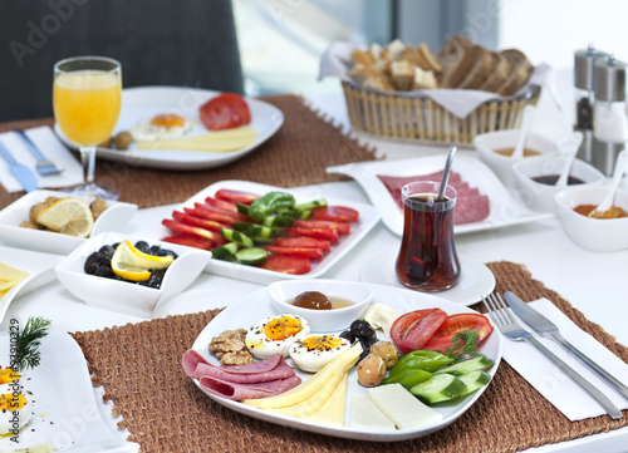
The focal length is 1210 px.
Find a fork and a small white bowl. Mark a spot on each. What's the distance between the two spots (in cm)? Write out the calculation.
Fork: at (524, 335), depth: about 103.6 cm
Small white bowl: at (126, 289), depth: about 108.2 cm
Gap across the image: about 35.0 cm
Depth gap = 108.2 - 103.6 = 4.6 cm
Distance = sqrt(gap across the image^2 + depth gap^2) = sqrt(35.0^2 + 4.6^2) = 35.3 cm
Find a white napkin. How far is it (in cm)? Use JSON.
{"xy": [441, 94], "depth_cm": 144.4}
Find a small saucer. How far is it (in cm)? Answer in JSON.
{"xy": [457, 294], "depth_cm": 111.0}
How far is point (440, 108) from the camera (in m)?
1.465
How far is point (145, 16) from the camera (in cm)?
185.7
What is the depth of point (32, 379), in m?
0.996
